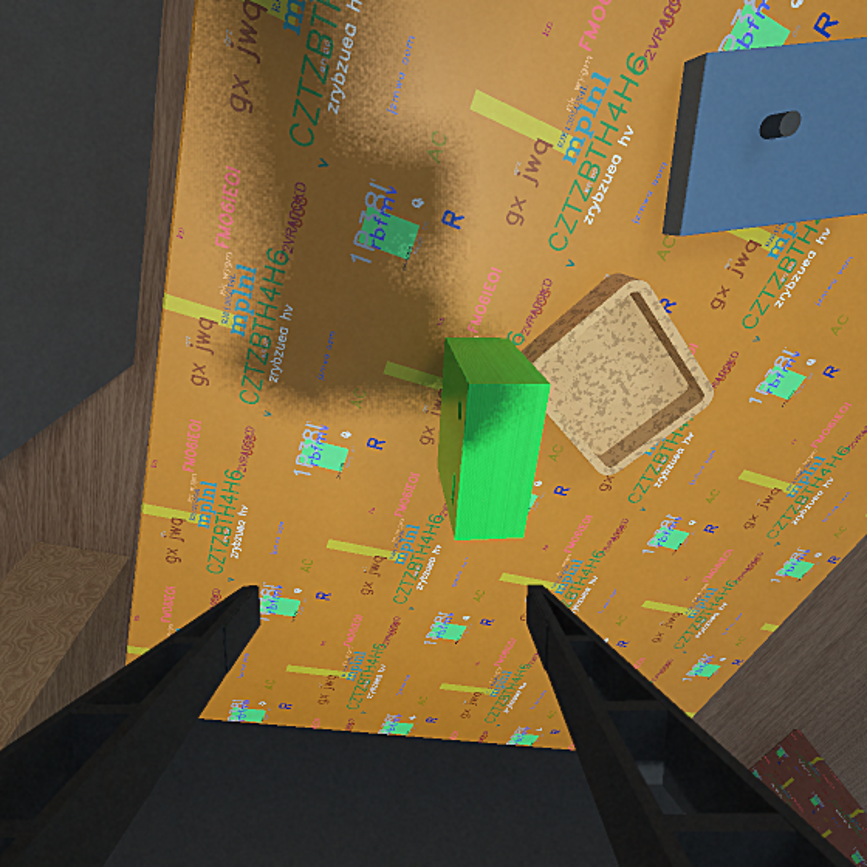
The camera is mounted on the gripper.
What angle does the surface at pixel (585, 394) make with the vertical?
90°

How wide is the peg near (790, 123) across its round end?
1.1 cm

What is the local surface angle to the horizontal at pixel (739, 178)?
0°

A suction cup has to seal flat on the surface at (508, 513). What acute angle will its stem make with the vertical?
0°

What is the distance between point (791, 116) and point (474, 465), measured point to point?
24.3 cm

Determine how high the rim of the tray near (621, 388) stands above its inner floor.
1.8 cm

